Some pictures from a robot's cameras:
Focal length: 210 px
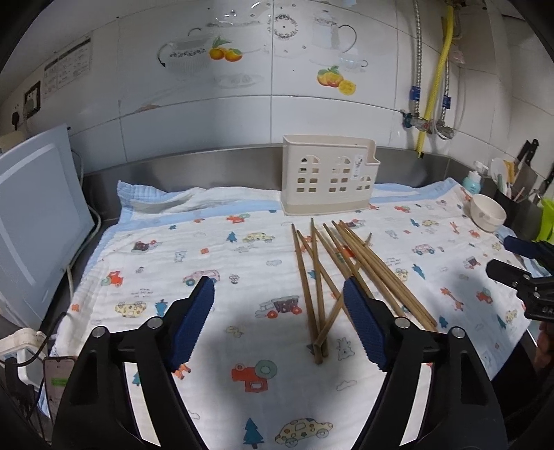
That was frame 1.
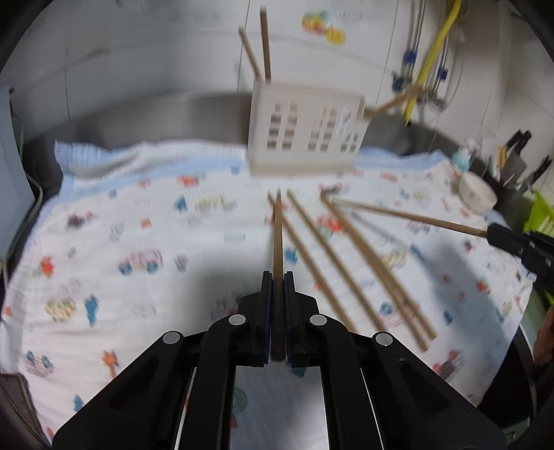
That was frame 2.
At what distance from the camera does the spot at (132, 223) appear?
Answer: 21.1 cm
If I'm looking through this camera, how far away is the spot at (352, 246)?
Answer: 23.5 cm
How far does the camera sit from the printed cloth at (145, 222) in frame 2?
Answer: 21.5 cm
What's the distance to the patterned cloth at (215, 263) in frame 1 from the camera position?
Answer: 29.5 cm
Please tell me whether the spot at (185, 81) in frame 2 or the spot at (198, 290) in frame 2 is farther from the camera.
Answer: the spot at (185, 81) in frame 2
